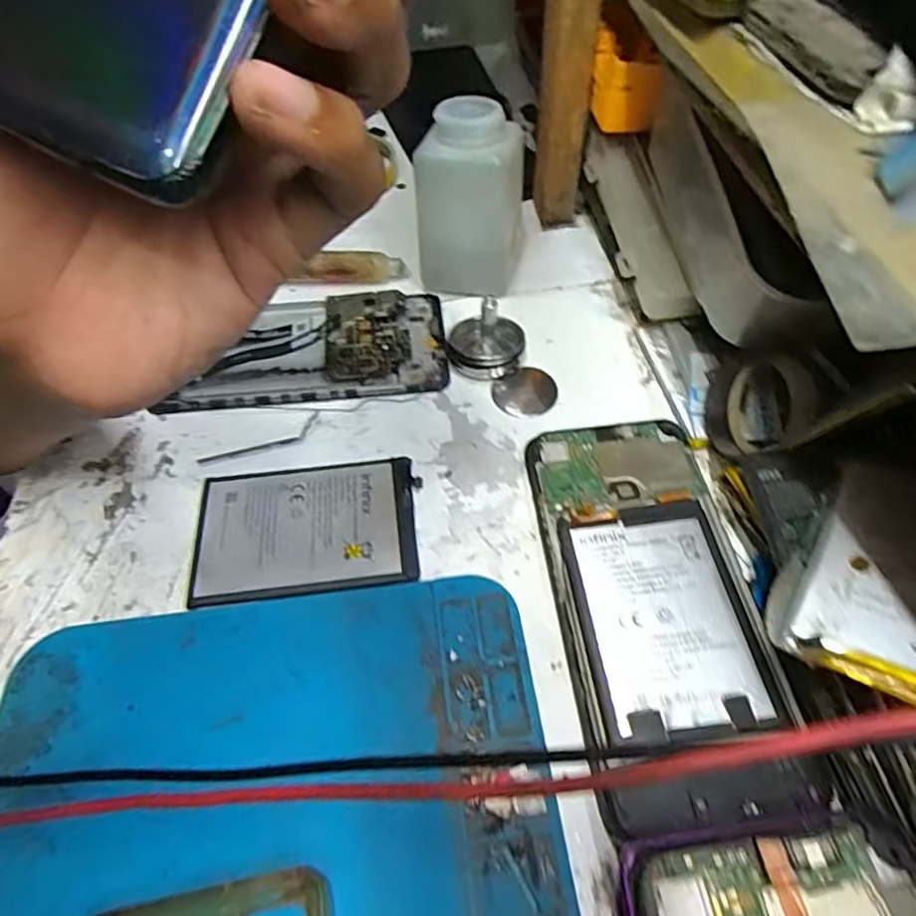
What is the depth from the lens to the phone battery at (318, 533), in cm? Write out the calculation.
Edges: (194, 548), (415, 524)
True size across the view ~ 9.9 cm
Apparent size = sqrt((415 - 194)**2 + (548 - 524)**2) = 222 px
Focal length ~ 590 px
Depth = focal length * true size / apparent size = 590 * 9.9 / 222 = 26.3 cm
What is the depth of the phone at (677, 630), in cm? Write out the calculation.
Edges: (628, 423), (718, 826)
True size across the view ~ 16.1 cm
Apparent size = sqrt((718 - 628)**2 + (826 - 423)**2) = 413 px
Depth = focal length * true size / apparent size = 590 * 16.1 / 413 = 23.0 cm
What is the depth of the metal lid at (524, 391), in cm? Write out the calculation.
Edges: (491, 391), (558, 391)
True size across the view ~ 3.6 cm
Apparent size = 558 - 491 = 67 px
Depth = focal length * true size / apparent size = 590 * 3.6 / 67 = 31.7 cm
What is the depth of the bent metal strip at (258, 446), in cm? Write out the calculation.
Edges: (198, 464), (318, 415)
True size across the view ~ 6.3 cm
Apparent size = sqrt((318 - 198)**2 + (464 - 415)**2) = 130 px
Depth = focal length * true size / apparent size = 590 * 6.3 / 130 = 28.6 cm
